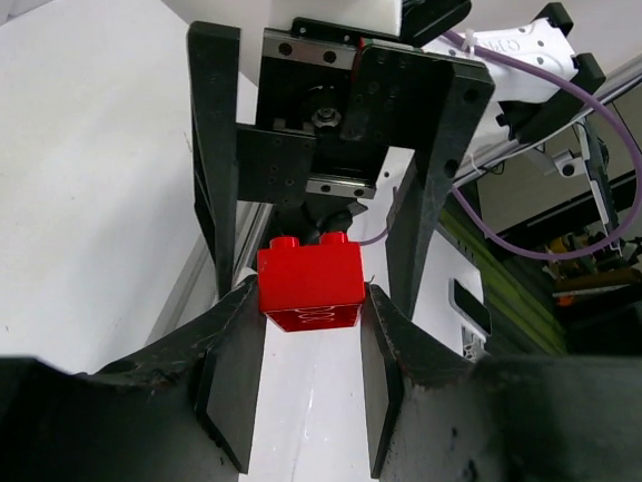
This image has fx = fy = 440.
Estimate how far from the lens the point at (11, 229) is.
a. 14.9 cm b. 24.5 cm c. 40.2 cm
c
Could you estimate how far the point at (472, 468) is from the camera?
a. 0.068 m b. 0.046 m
b
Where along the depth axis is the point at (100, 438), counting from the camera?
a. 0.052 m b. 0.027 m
a
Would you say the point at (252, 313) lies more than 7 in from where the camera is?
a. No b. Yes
a
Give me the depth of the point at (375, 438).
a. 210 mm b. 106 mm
b
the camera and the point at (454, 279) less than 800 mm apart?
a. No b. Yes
a
